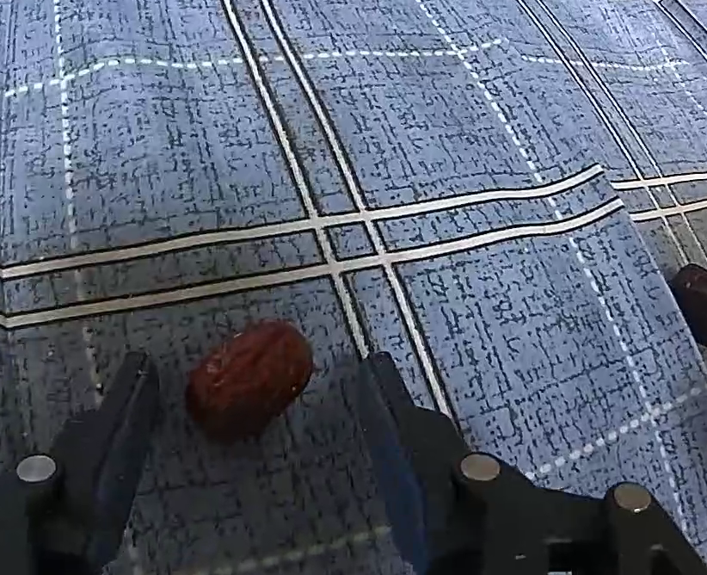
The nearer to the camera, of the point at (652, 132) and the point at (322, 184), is the point at (322, 184).
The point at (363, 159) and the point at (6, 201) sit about 112 mm from each other.
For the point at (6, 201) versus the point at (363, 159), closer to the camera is the point at (6, 201).
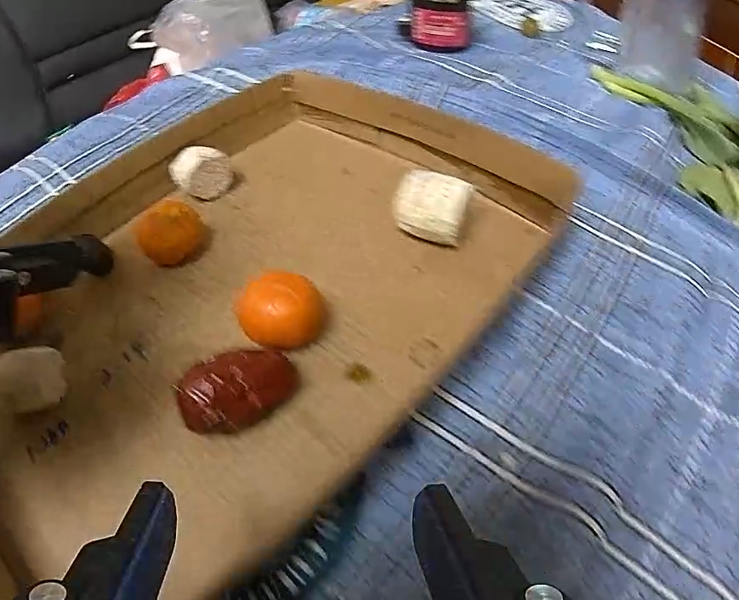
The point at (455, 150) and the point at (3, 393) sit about 253 mm from each other.
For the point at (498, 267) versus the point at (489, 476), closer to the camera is the point at (489, 476).
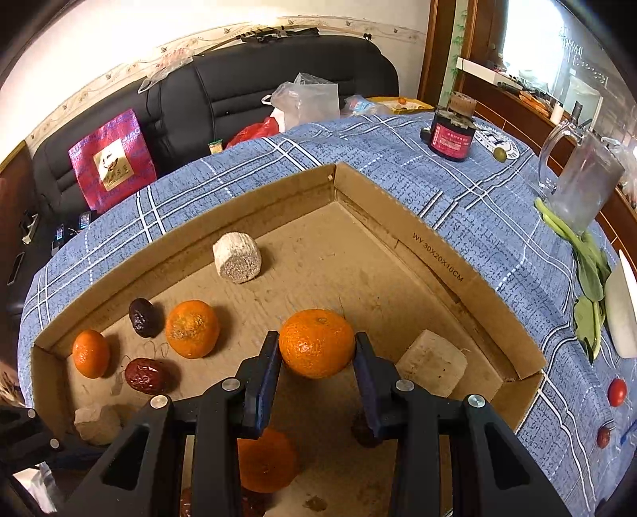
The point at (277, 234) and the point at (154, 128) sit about 920 mm from each other.
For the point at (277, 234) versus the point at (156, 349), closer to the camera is the point at (156, 349).
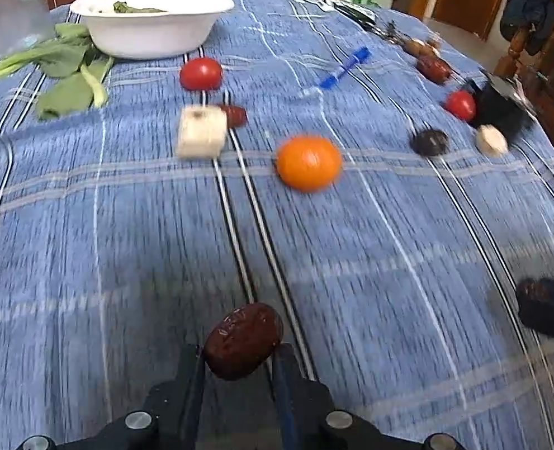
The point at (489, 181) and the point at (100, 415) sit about 293 mm from each other.
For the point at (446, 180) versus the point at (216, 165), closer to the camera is the point at (216, 165).
